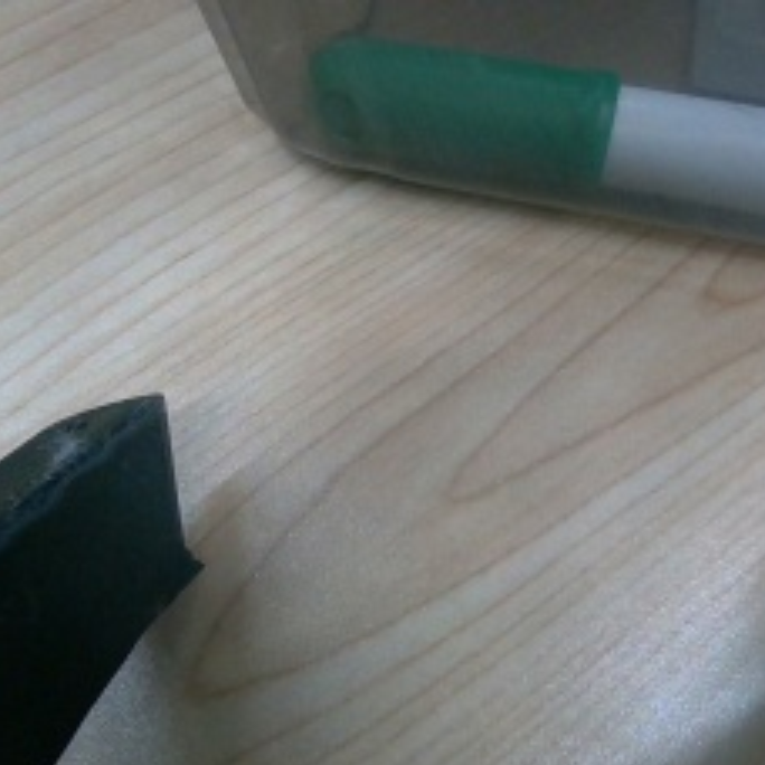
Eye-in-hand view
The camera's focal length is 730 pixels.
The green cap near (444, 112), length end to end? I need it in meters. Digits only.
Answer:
0.042
